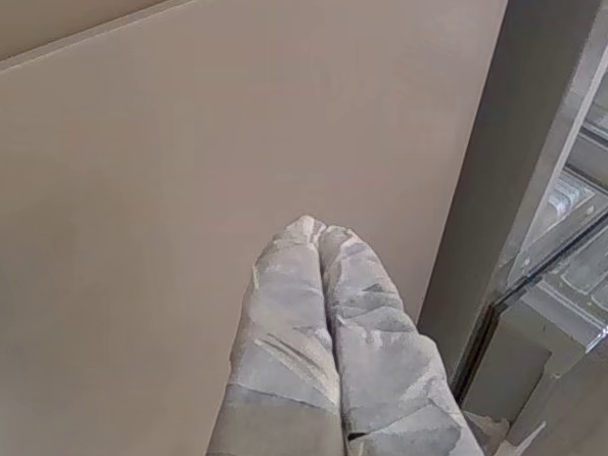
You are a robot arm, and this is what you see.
Q: how far is the point at <277, 146> from the point at <466, 286> in real life
Tell me briefly.
A: Straight line: 264 mm.
Q: how far is the point at <559, 105> from the point at <130, 331> in real life
Tell me briefly.
A: Straight line: 242 mm.
Q: how far is the point at <268, 148> from the point at <437, 110> in real life
Tell me briefly.
A: Straight line: 100 mm.
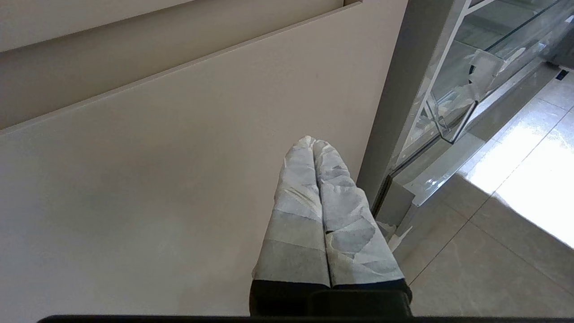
Q: how far is the point at <459, 253> from the beige cupboard panel seen at <156, 179> in real life
Tell me briefly.
A: Straight line: 1276 mm.
Q: how far is the point at <274, 83> from the point at <516, 255> in real life
Tell me briefly.
A: Straight line: 1369 mm.
Q: how far is the point at <235, 276> from the point at <144, 109> in real life
Tell me briefly.
A: Straight line: 238 mm.
